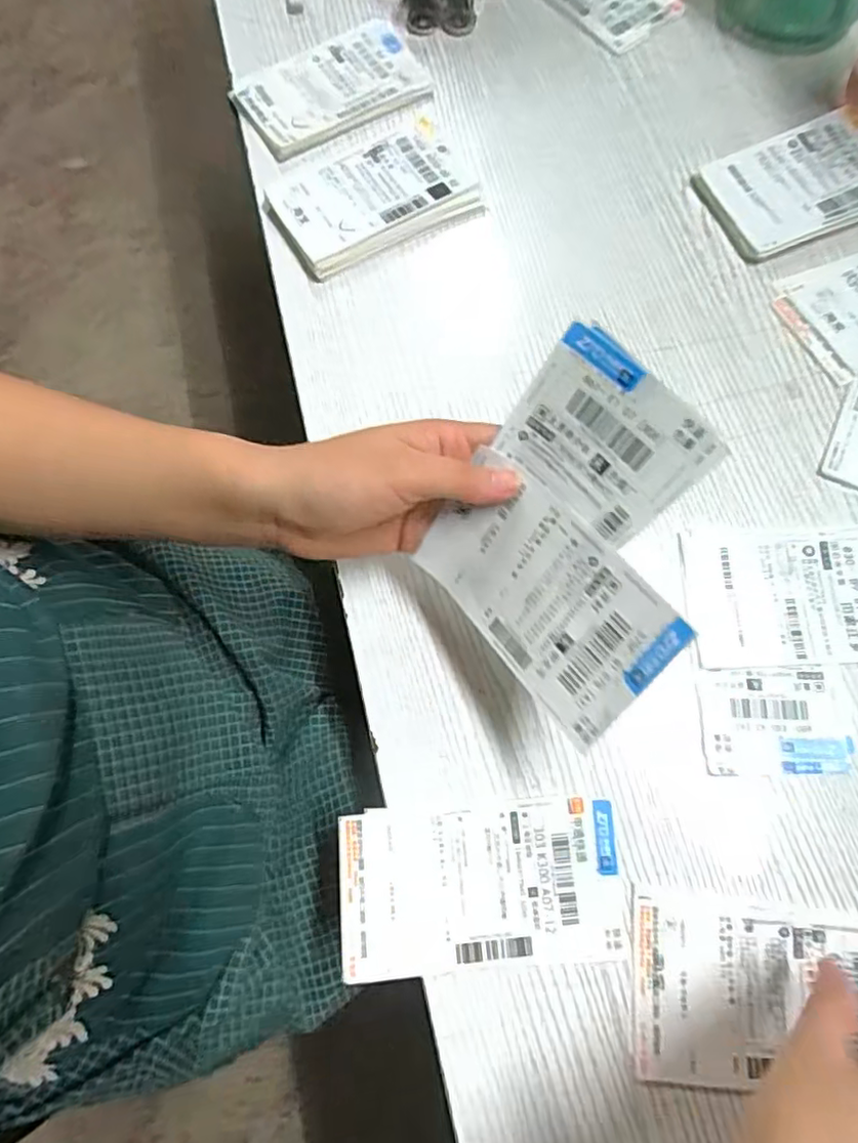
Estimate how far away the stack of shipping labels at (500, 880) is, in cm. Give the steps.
Opposite edges: (340, 900), (623, 882)
True size ≈ 14.4 cm
Size in the image = √((623 - 340)² + (900 - 882)²) = 284 px
Focal length ≈ 620 px
Depth = focal length × true size / size in the image = 620 × 14.4 / 284 = 31.4 cm
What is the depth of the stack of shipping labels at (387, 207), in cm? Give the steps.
Opposite edges: (285, 240), (462, 159)
True size ≈ 13.8 cm
Size in the image = √((462 - 285)² + (240 - 159)²) = 195 px
Depth = focal length × true size / size in the image = 620 × 13.8 / 195 = 43.9 cm
